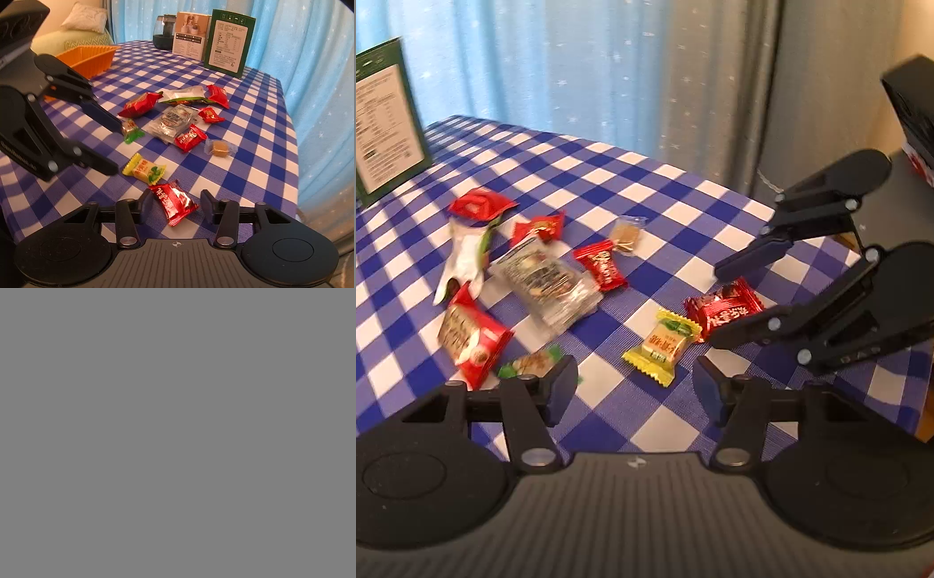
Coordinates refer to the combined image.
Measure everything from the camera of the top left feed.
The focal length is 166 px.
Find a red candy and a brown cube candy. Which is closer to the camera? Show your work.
Red candy: at (174, 202), depth ≈ 15.4 cm
Brown cube candy: at (220, 148), depth ≈ 21.7 cm
Comparison: 15.4 < 21.7
Answer: red candy
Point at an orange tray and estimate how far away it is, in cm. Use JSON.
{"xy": [88, 59], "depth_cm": 31.2}
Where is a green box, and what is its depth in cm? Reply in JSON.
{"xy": [229, 43], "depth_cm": 38.7}
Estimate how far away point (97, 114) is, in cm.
17.3
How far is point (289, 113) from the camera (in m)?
0.655
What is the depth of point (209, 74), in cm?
42.2
